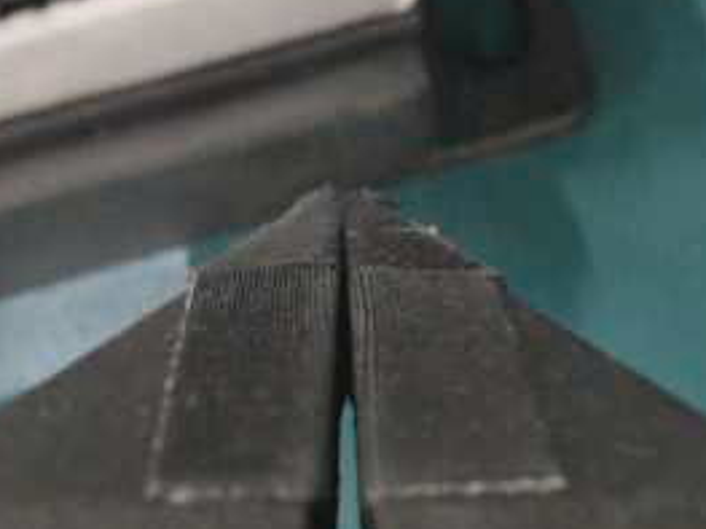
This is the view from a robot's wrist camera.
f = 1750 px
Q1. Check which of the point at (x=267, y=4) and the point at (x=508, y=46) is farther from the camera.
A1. The point at (x=508, y=46).

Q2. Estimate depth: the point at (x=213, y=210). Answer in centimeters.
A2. 31.2 cm.

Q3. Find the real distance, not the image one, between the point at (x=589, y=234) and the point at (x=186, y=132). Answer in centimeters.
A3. 8.3 cm.

